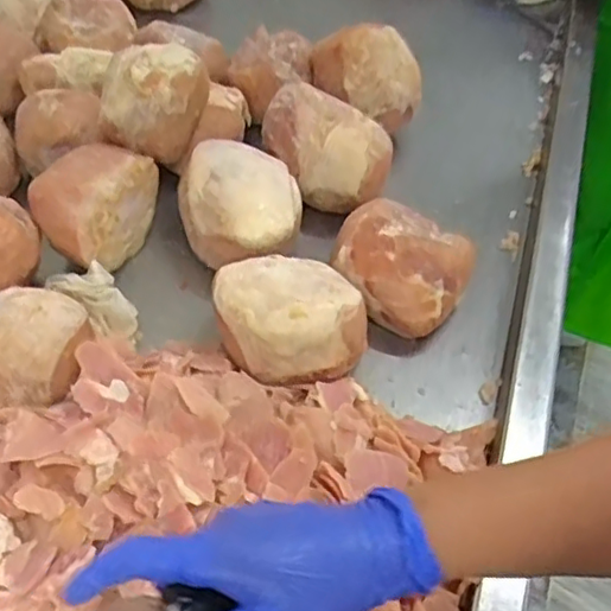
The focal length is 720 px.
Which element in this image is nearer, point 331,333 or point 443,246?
point 331,333

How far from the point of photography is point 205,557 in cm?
33.0

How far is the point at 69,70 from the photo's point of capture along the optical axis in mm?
867

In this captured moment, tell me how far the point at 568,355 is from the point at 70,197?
1.385m

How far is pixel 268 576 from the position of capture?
12.78 inches

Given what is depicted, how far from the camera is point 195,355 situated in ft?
2.170

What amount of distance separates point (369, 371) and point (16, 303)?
0.328 m

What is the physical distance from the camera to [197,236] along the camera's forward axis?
2.482ft

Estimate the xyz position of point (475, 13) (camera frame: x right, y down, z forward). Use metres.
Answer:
(0.274, -0.471, 1.199)

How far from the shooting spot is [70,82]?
87.3cm

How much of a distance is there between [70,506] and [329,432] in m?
0.214

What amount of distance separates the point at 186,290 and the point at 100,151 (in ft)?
0.555

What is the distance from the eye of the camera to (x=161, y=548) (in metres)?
0.332

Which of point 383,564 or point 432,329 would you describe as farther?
point 432,329

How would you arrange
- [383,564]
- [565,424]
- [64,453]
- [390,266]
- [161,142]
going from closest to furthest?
[383,564] < [64,453] < [390,266] < [161,142] < [565,424]

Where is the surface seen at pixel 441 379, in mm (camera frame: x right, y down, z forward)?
(129, 70, 685)

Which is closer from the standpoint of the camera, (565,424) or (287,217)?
(287,217)

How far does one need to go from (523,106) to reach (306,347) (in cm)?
63.1

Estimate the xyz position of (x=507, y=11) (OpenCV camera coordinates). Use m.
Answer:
(0.319, -0.466, 1.180)

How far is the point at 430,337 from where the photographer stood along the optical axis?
2.352 feet

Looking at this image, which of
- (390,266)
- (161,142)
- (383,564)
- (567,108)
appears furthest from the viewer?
(567,108)

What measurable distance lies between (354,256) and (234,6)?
80.5 centimetres

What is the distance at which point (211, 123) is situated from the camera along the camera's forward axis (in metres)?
0.850
